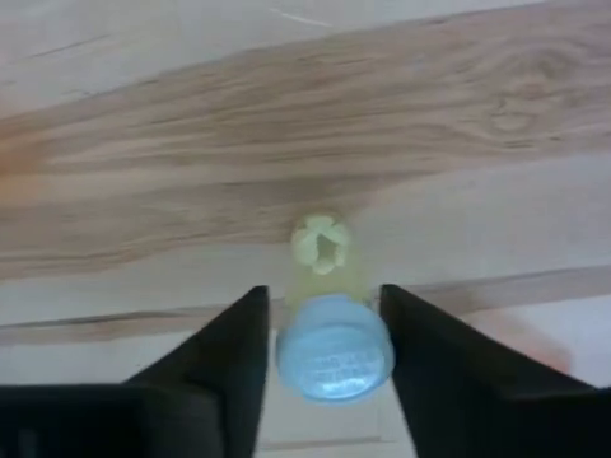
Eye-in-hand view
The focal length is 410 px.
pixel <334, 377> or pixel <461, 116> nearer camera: Pixel <334, 377>
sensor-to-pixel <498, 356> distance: 6.8 centimetres
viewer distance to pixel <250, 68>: 12.1 centimetres
